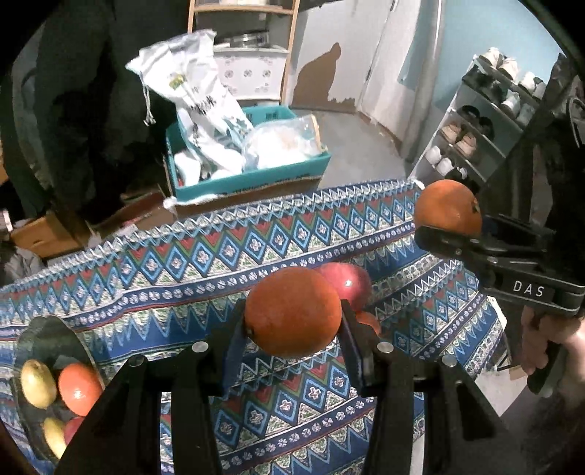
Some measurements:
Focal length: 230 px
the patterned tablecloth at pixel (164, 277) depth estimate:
0.247 m.
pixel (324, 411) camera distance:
0.205 m.
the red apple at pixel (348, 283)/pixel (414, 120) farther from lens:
Pixel (414, 120).
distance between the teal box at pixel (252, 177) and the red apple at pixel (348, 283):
0.289 m.
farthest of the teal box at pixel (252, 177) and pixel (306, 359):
The teal box at pixel (252, 177).
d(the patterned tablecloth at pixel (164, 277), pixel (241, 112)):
0.463 m.
